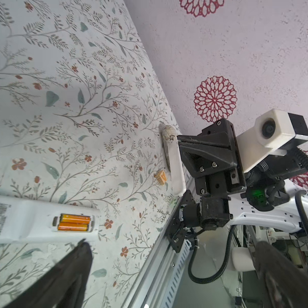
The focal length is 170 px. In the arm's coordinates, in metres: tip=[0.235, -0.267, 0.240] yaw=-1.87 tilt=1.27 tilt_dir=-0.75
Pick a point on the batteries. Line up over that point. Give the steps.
Batteries: pixel (74, 222)
Where the gripper would land: (11, 263)
Error right in the image: about 0.052 m
Error up in the image: about 0.052 m
Image right, in the arm's axes = (cos(yaw), sin(yaw)) = (cos(-1.87), sin(-1.87)) = (-0.295, -0.956)
Image up, in the arm's axes = (-sin(yaw), cos(yaw)) = (0.956, -0.295)
Move = error right * image right + error up * image up = 0.052 * (-0.295, -0.956) + 0.052 * (0.956, -0.295) = (0.034, -0.065) m
Target = tip + move = (0.235, -0.267) + (0.034, -0.065) = (0.269, -0.332) m
Length of the move = sqrt(0.034^2 + (-0.065)^2) = 0.073 m
Lined up already (within 0.02 m)? 0.073 >= 0.02, so no
